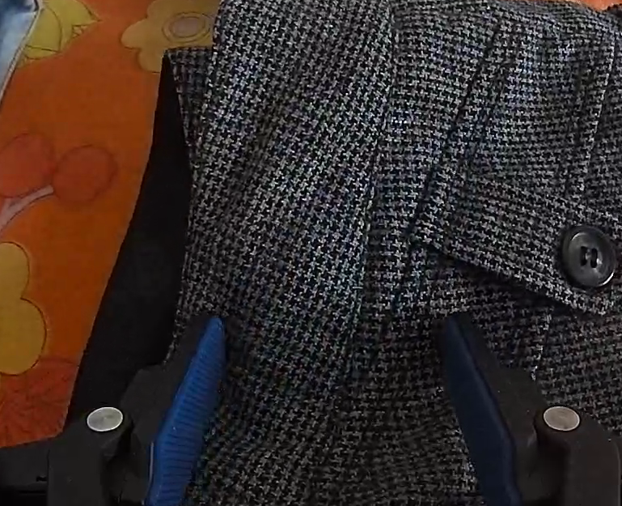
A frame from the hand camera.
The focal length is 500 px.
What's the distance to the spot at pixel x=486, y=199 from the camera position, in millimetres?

121

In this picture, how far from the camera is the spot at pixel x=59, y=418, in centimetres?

14.0

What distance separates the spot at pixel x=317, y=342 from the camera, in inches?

4.5

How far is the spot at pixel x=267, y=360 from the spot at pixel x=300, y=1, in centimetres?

9.2

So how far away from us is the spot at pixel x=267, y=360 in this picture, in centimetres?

11.4

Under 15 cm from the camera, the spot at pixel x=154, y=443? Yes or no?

yes

